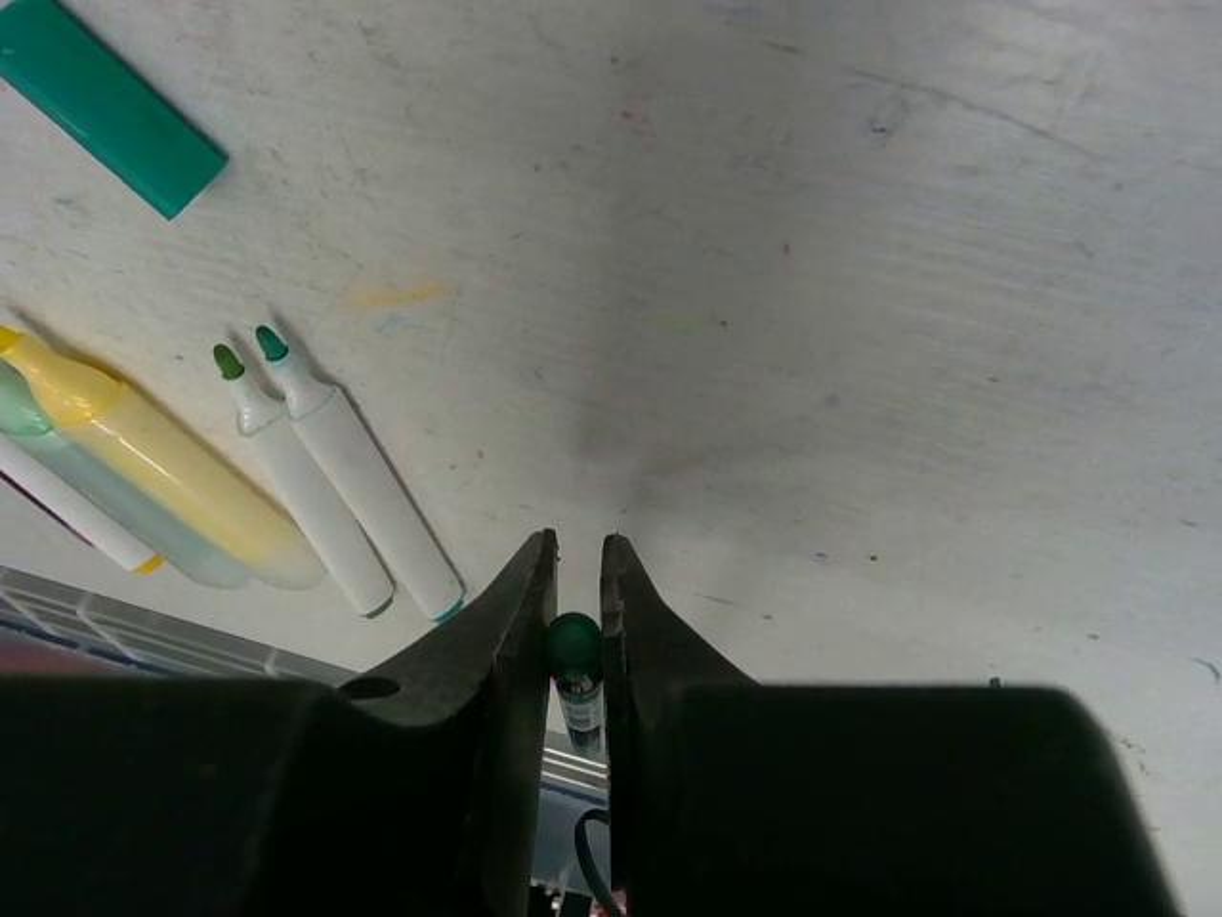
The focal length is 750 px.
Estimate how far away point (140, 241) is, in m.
0.139
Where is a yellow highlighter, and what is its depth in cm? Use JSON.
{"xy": [90, 405], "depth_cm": 17.2}
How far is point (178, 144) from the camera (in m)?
0.112
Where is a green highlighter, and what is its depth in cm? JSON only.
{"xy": [52, 58], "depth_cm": 10.3}
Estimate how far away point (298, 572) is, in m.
0.221
